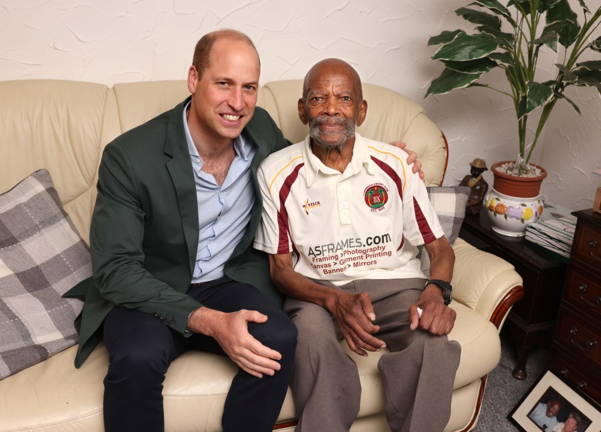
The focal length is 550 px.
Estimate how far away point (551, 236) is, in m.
2.139
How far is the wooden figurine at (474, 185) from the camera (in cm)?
244.1
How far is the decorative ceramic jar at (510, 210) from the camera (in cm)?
224.8
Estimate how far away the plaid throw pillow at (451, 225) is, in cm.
203.9
